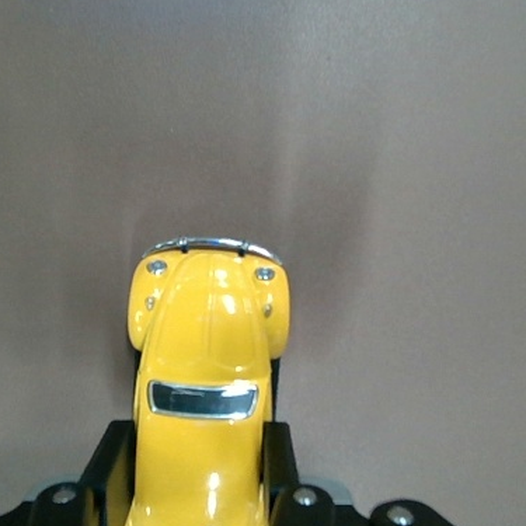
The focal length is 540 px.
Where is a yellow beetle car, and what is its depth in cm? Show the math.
Pixel: (211, 296)
Opposite edges: (134, 412), (272, 414)
Size in the image = sqrt((272 - 134)**2 + (414 - 412)**2) = 138 px
Actual size ~ 3.9 cm
Depth = focal length * actual size / size in the image = 540 * 3.9 / 138 = 15.3 cm
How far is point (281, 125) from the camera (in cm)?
16.6
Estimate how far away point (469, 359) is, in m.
0.178
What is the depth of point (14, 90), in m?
0.162
